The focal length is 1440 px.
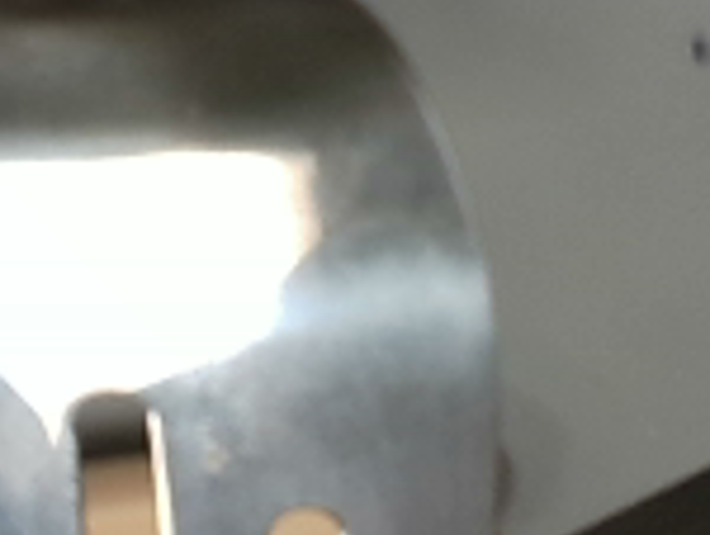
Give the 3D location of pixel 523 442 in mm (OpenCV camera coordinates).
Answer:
(31, 32, 269)

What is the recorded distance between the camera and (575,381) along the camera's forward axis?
254 mm

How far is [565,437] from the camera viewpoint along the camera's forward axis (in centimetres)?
27.1

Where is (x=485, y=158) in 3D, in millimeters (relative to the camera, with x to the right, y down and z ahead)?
(18, -15, 200)

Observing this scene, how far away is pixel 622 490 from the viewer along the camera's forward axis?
297mm

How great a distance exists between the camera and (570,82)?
19.1 cm

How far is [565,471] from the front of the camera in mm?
282

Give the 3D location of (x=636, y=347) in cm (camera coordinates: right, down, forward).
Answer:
(4.8, 1.4, 24.9)

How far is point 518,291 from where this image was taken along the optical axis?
228 millimetres

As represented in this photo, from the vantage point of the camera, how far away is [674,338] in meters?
0.249

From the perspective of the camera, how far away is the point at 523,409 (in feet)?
0.848

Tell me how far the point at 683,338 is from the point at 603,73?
0.074m

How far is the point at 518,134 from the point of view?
0.647 feet
